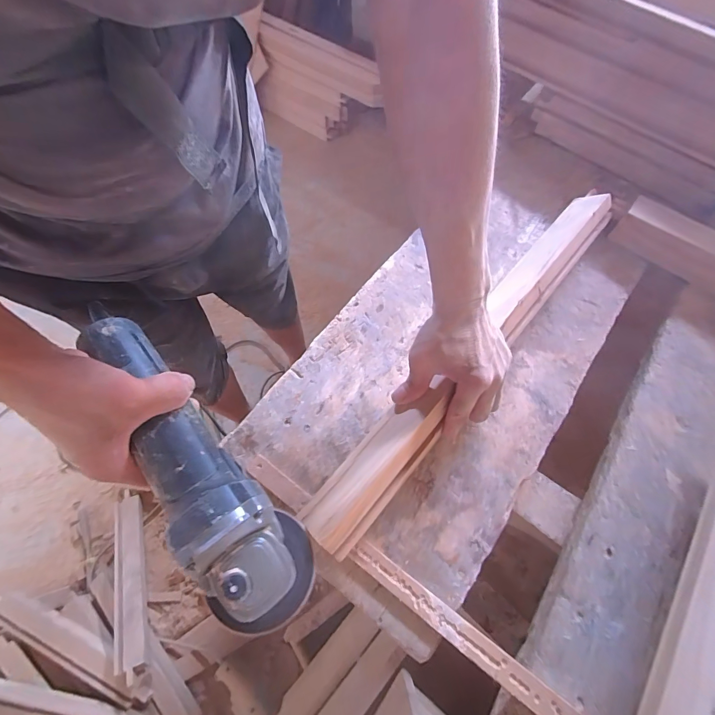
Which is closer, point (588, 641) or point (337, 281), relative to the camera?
point (588, 641)

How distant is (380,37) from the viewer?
0.916 feet

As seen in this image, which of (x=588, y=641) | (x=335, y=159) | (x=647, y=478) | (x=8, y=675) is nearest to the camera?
(x=588, y=641)

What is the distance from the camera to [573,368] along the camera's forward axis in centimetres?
47.3

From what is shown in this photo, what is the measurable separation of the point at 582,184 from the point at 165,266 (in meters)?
0.681

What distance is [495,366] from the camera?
0.363 metres

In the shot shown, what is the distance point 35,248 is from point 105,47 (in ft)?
0.791

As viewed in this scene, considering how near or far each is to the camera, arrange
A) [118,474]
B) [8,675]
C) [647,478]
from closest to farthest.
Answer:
1. [118,474]
2. [647,478]
3. [8,675]

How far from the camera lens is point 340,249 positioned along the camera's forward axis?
1.437 m

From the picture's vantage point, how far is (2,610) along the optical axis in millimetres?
829

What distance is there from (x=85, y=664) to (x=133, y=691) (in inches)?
5.22

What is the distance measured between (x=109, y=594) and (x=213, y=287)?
82.8 cm

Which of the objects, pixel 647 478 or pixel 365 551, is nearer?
pixel 365 551

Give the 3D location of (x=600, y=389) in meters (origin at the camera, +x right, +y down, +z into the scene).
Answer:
(0.519, 0.068, 0.780)

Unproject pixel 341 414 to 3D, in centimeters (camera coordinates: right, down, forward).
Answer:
(-1.9, 6.8, 43.4)

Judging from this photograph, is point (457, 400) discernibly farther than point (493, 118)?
Yes

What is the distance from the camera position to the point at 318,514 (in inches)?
13.33

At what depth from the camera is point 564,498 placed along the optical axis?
437mm

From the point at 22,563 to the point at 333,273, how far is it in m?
1.233

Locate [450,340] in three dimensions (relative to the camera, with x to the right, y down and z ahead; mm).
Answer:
(89, -16, 351)

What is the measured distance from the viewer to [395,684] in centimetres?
45.5

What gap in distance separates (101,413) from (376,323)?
1.069 feet

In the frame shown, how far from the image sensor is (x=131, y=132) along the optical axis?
263mm
